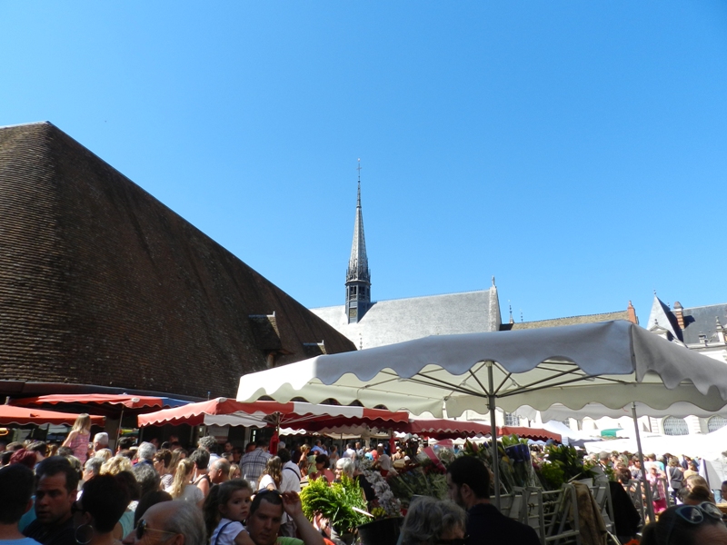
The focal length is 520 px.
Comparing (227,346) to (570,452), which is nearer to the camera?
(570,452)

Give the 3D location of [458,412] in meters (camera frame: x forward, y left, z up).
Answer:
(7.41, -1.34, -1.98)

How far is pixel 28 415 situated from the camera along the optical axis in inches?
322

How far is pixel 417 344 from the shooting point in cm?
375

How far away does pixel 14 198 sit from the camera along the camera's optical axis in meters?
14.0

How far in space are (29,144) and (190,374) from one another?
8527 mm

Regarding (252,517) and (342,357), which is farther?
(342,357)

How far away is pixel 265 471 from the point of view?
6.01 metres

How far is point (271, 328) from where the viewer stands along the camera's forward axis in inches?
877

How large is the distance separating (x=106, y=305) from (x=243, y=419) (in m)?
6.45

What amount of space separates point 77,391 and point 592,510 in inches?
433

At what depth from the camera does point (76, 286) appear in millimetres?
13594

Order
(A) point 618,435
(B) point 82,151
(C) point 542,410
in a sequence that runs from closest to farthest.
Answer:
(C) point 542,410 → (B) point 82,151 → (A) point 618,435

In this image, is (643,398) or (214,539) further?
(643,398)

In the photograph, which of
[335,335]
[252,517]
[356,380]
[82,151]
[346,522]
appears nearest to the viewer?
[252,517]

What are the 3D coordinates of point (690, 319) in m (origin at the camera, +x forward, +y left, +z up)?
(46.47, -28.97, -4.15)

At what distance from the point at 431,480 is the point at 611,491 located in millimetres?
2587

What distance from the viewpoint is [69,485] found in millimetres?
2949

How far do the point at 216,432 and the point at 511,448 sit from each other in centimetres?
1491

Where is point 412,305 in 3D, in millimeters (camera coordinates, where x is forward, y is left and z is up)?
(48281, -4479, -3056)

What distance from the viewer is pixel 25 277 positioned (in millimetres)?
12750

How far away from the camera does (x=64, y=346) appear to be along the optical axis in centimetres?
1231

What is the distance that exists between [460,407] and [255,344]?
606 inches
